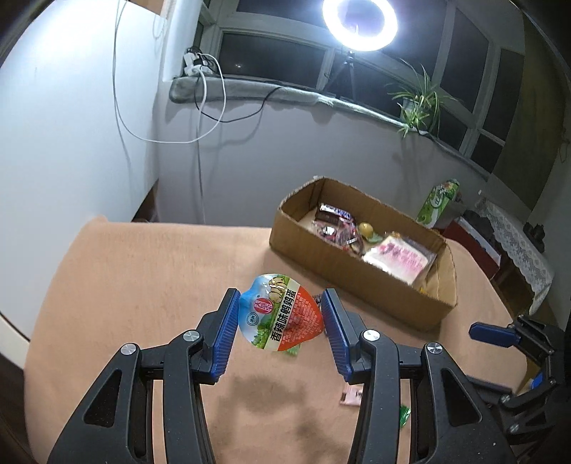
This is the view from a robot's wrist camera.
what's the real distance the table at [143, 271] to the point at [427, 230]
Use millimetres. Number only. Answer: 427
Check whether the round quail-egg snack pack at [280, 314] lies at a greater depth than the cardboard box at [321, 261]. (Y/N) Answer: N
How far away from the viewer does the pink packet at [352, 396] sit? Use millimetres. Number only. Answer: 158
If I'm looking through this camera, how far away is the table at [143, 271]? Use millimetres. Number only. Answer: 220
distance from camera to the green carton at [437, 202]? Use millimetres. Number only. Answer: 793
